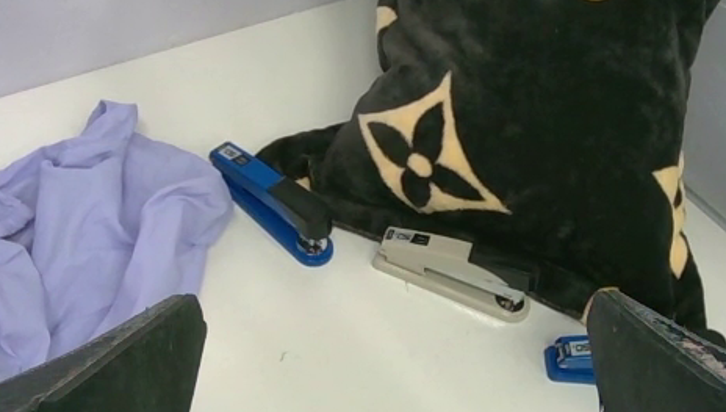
measured depth of the spot at pixel (498, 359): 59.7 centimetres.
the spot at pixel (354, 126) camera distance: 64.0 centimetres.
the spot at pixel (510, 334)–the spot at pixel (316, 373) distance: 18.4 centimetres.
line length the spot at pixel (682, 289) to the spot at pixel (268, 61): 51.6 centimetres.
spatial distance the spot at pixel (24, 240) to the spot at pixel (498, 359): 41.7 centimetres.
camera depth of the spot at pixel (24, 240): 57.5 centimetres.
the spot at pixel (510, 334) camera depth: 61.5 centimetres.
